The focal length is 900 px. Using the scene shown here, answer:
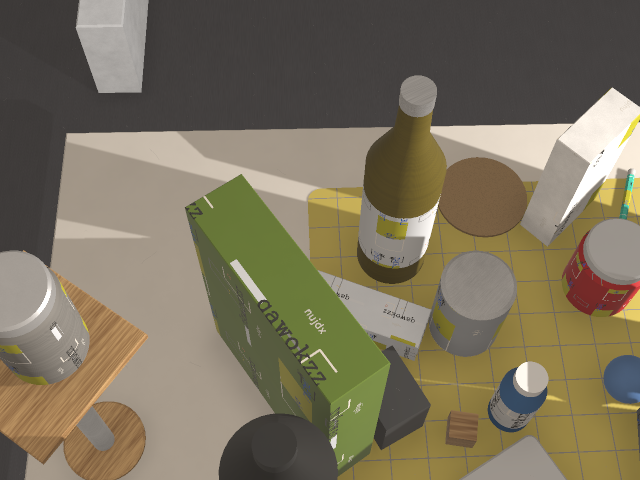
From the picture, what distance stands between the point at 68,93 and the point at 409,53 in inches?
33.89

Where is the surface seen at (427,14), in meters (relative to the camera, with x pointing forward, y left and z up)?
(2.356, -0.281, 0.589)

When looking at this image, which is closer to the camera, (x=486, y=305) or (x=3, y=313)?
(x=3, y=313)

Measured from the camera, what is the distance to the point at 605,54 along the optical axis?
230.0 cm

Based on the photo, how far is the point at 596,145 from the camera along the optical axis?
0.865m

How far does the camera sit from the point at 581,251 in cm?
92.1

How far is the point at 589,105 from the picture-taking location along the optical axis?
7.306 feet

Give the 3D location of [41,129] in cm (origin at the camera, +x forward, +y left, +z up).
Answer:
(218.4, 67.5, 26.8)

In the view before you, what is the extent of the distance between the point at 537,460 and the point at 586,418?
0.245 ft

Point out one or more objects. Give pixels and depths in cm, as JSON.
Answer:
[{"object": "pencil", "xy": [627, 193], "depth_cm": 103.4}, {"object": "box", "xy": [580, 165], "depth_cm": 86.8}]

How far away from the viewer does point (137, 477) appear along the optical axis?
2.928ft

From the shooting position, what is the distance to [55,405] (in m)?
0.651

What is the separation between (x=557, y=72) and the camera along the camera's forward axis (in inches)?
89.47

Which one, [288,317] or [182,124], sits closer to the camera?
[288,317]

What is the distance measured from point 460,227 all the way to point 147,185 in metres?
0.363

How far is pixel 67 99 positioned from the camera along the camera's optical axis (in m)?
2.225

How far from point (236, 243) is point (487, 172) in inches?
17.30

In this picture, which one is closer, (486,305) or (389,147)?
(389,147)
